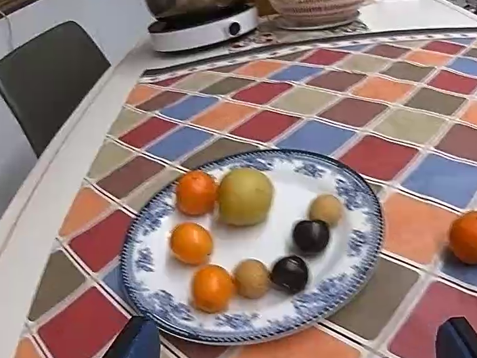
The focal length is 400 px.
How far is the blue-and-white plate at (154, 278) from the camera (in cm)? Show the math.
Real span: about 21.1 cm
Opposite edges: (122, 279), (381, 215)
Apparent span = sqrt((381 - 122)^2 + (279 - 215)^2) = 267 px
Depth = focal length * real span / apparent span = 400 * 21.1 / 267 = 31.6 cm
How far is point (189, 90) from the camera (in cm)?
61.0
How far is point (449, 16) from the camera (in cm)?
81.6
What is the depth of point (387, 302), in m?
0.267
